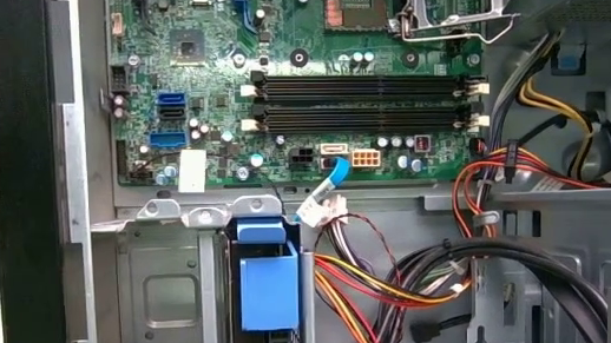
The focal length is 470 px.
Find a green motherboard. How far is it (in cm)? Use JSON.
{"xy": [256, 55], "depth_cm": 29.7}
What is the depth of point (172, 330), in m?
0.32
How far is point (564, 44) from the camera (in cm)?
32.3
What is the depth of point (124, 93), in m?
0.29
